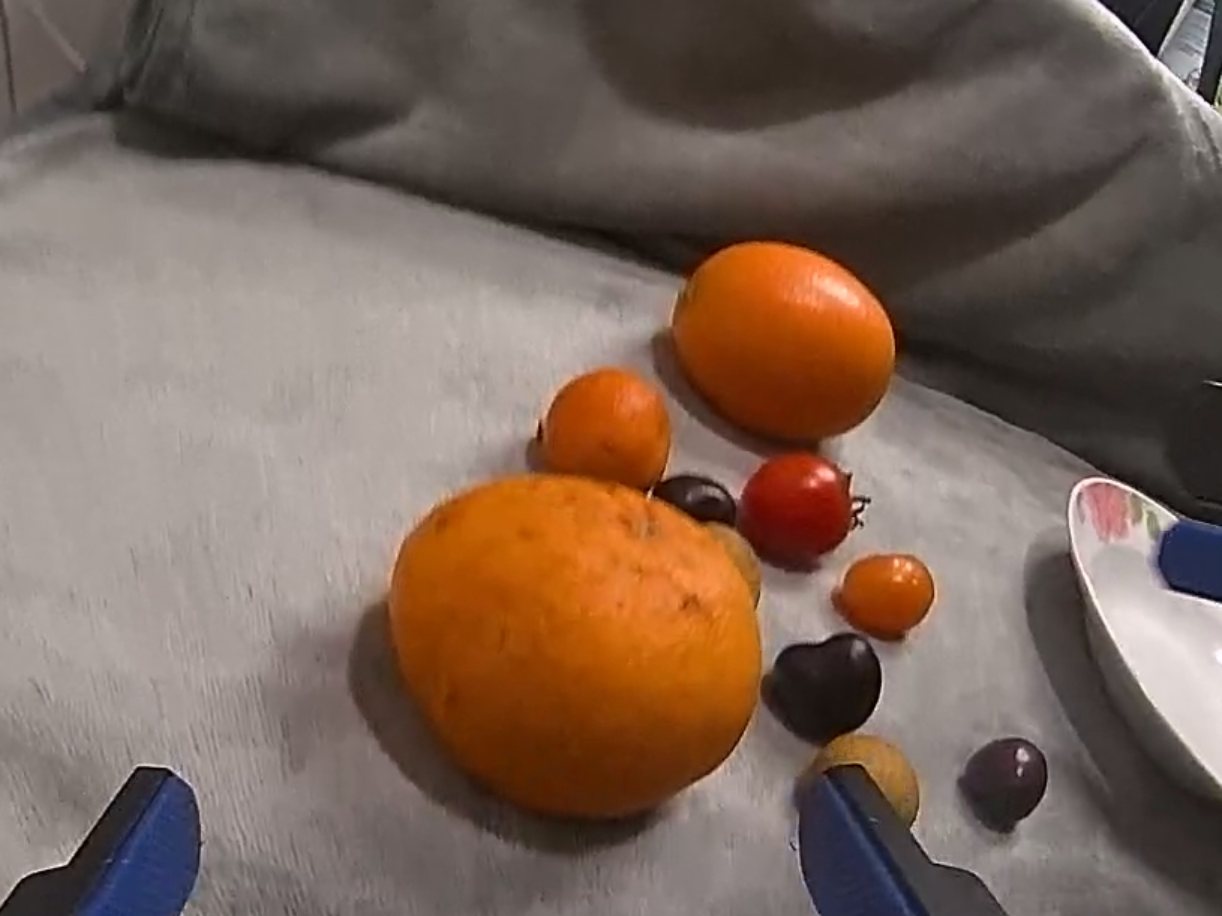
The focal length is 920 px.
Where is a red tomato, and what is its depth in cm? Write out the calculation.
Pixel: (799, 505)
Endpoints: (757, 468), (836, 546)
Span in the image = sqrt((836 - 757)**2 + (546 - 468)**2) = 111 px
True span ~ 3.3 cm
Depth = focal length * true span / span in the image = 920 * 3.3 / 111 = 27.4 cm
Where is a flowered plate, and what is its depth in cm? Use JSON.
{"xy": [1207, 682], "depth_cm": 30.7}
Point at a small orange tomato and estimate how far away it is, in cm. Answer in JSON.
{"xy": [882, 594], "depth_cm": 25.0}
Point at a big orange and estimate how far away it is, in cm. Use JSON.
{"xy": [774, 330], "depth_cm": 27.5}
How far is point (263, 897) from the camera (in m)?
0.14
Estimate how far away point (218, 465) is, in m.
0.21
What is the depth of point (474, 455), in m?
0.25
